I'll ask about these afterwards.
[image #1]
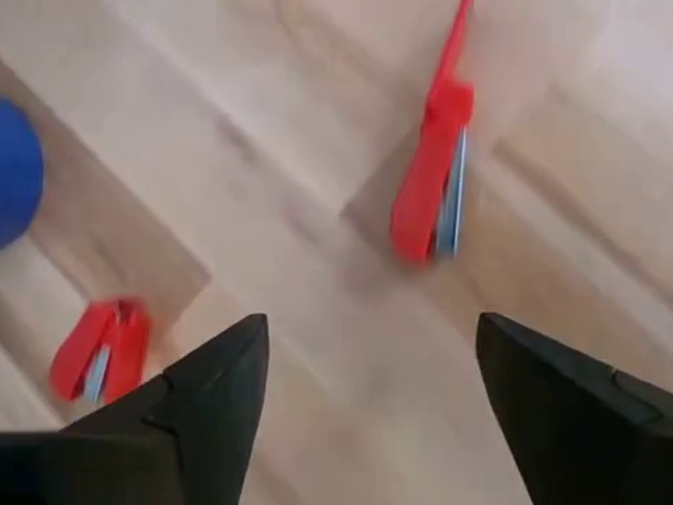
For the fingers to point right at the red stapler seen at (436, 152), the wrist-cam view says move up.
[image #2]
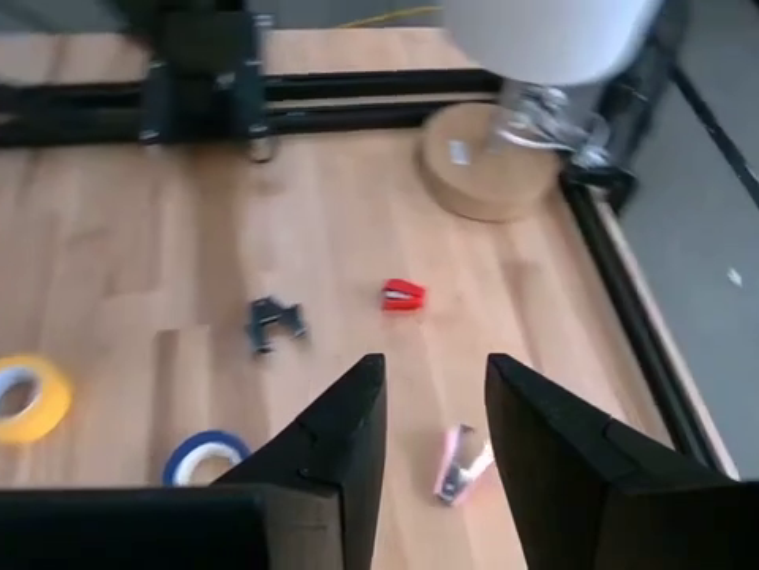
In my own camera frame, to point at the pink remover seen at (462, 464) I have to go down.
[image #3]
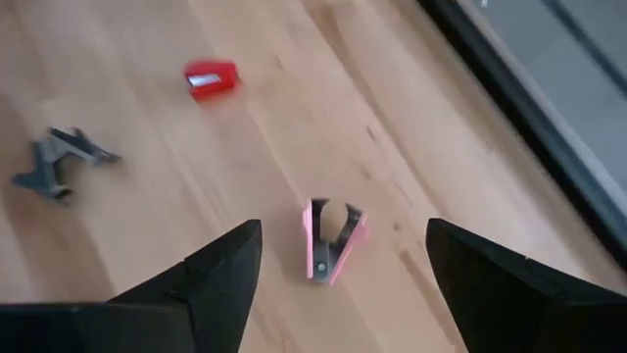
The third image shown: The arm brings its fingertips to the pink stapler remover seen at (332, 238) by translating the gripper 0.1 centimeters to the left, 6.4 centimeters down and 9.9 centimeters forward.
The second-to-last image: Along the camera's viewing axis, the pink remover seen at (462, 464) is 39.4 centimeters out.
